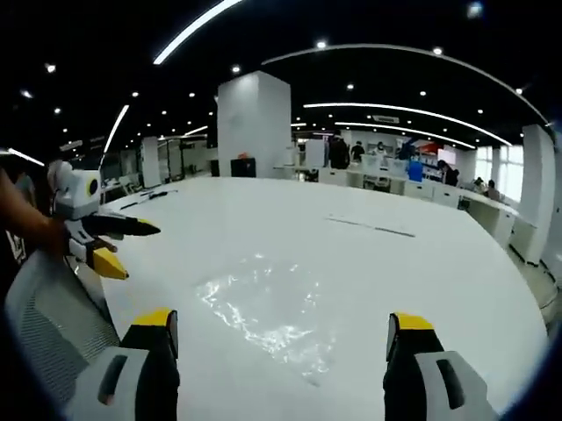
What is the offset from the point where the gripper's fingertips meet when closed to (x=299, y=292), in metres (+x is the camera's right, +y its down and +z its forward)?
(0.017, 0.051, 0.144)

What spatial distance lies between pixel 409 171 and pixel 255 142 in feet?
7.935

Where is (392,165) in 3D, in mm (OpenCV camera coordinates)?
(1627, -865, 2293)

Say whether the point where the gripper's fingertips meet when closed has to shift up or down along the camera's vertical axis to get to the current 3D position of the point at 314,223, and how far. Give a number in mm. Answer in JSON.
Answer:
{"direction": "up", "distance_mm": 57}

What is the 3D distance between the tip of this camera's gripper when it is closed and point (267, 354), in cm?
10.4

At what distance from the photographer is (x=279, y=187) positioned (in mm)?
1073

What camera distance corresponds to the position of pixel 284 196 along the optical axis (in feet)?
2.853

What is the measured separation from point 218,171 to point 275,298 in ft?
11.636

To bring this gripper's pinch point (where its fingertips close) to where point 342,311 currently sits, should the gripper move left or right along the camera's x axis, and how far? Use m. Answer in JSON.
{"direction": "right", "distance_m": 0.072}

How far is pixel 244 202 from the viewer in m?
0.766

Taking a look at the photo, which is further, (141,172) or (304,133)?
(304,133)

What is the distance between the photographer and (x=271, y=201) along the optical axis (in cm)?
77.6

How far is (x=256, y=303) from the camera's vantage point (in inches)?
9.75

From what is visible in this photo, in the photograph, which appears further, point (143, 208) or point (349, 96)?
point (349, 96)

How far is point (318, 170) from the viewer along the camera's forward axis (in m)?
2.617

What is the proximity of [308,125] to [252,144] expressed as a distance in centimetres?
356.0

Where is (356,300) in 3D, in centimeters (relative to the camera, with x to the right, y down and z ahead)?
(11.2, 11.5, 24.7)

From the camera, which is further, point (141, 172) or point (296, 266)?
point (141, 172)

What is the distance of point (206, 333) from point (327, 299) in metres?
0.175

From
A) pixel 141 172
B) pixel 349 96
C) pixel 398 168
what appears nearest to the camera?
pixel 398 168

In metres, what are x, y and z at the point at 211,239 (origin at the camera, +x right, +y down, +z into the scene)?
(-0.176, 0.040, 0.440)

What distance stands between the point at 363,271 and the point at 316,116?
21.009 ft

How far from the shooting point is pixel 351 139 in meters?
5.599

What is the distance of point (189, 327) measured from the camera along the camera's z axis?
0.194m

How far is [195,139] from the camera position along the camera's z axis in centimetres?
524.5

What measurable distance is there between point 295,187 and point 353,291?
867 millimetres

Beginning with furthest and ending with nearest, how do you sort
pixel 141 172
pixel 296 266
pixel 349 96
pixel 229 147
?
pixel 141 172 > pixel 349 96 > pixel 229 147 > pixel 296 266
